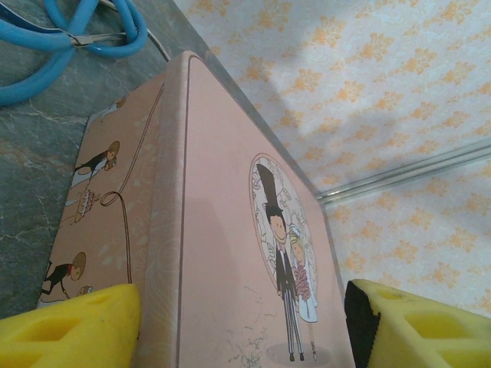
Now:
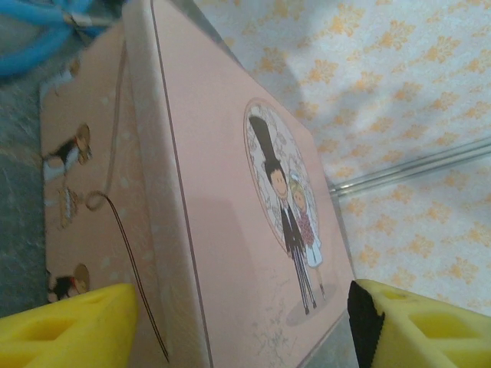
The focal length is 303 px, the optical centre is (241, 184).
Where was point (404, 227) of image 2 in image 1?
[389, 233]
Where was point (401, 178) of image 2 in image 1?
[386, 185]
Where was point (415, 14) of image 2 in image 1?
[393, 28]
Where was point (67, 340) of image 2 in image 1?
on the gripper
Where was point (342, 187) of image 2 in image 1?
[329, 194]
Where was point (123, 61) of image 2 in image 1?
moved
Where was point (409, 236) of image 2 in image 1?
[393, 242]
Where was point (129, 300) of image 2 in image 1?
on the gripper
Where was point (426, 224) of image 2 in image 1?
[409, 230]
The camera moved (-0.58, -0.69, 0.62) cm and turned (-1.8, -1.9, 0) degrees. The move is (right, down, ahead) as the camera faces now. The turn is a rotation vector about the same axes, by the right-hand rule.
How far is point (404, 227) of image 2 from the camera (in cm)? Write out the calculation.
Same point in image 1: (389, 233)
Lens distortion: small
With the camera's turn undone = (389, 233) rotated by (1.8, 1.9, 0) degrees = (401, 224)
Parallax in x = 401 - 404 = -3 px, too small to triangulate
Depth by eye: about 76.3 cm
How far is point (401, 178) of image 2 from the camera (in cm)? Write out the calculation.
Same point in image 1: (386, 185)
Lens distortion: small
With the camera's turn undone = (386, 185) rotated by (1.8, 1.9, 0) degrees = (399, 175)
Parallax in y = 175 - 178 = -3 px, too small to triangulate
Depth by eye: about 79.6 cm
